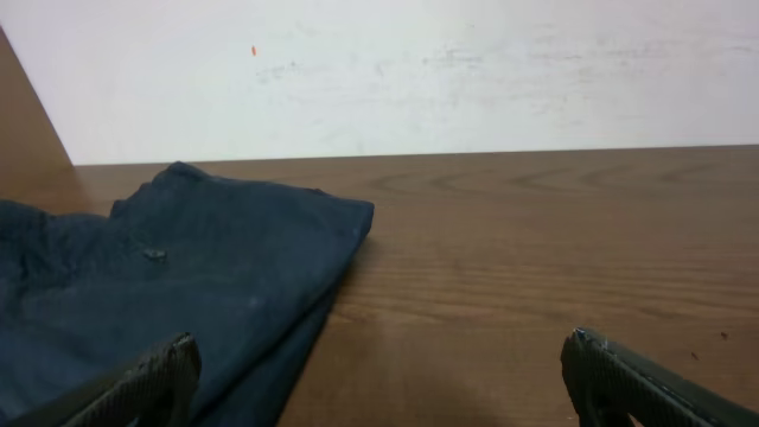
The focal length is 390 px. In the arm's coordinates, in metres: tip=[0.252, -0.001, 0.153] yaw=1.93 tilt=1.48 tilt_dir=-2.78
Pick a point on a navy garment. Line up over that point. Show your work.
Navy garment: at (215, 259)
Going straight down, the gripper lands: below the picture
Offset right in the picture ≈ -0.137 m
Offset up in the picture ≈ 0.183 m
Picture right, in the arm's axes = (cos(yaw), sin(yaw)) = (cos(1.93), sin(1.93)) = (-0.352, 0.936)
Picture up, in the arm's axes = (-sin(yaw), cos(yaw)) = (-0.936, -0.352)
Move = offset right * picture right + offset up * picture up = -0.137 * (-0.352, 0.936) + 0.183 * (-0.936, -0.352) = (-0.123, -0.193) m
Goal = tip + move = (0.252, -0.001) + (-0.123, -0.193) = (0.129, -0.194) m
Length of the move = sqrt((-0.123)^2 + (-0.193)^2) = 0.229 m
Lined up before moving (within 0.02 m)? 0.229 >= 0.02, so no
